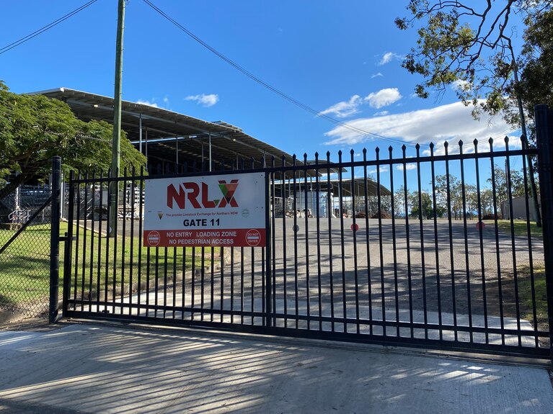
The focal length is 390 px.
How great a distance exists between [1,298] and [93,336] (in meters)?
2.31

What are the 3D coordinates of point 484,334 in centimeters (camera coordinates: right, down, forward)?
(257, 158, 488)

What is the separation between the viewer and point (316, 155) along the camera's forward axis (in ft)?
15.1

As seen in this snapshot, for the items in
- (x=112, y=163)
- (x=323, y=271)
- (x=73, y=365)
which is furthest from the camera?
(x=112, y=163)

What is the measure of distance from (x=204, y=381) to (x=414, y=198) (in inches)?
3055

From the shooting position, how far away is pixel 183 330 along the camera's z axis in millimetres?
5309

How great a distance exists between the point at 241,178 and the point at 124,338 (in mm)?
2539

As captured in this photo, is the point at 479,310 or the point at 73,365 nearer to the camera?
the point at 73,365

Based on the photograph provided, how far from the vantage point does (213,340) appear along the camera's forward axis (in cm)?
489

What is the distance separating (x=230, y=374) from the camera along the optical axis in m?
3.85

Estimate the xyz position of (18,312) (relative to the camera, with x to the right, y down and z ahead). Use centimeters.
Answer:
(-403, 164, 613)

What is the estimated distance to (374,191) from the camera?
54.6m

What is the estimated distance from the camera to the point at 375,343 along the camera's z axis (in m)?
4.43

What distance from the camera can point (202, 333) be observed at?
17.1 feet

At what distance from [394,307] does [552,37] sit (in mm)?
7899

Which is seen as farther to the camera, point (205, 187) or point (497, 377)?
point (205, 187)

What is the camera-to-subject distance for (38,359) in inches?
171

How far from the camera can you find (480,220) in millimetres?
4049

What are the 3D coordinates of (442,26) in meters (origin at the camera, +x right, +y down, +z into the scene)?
(4.52, -4.93, 10.72)

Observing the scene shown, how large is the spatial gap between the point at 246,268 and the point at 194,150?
3618 cm

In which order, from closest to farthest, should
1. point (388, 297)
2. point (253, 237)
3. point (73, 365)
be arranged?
point (73, 365)
point (253, 237)
point (388, 297)

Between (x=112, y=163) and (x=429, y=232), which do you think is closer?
(x=112, y=163)

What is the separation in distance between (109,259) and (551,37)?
11960 mm
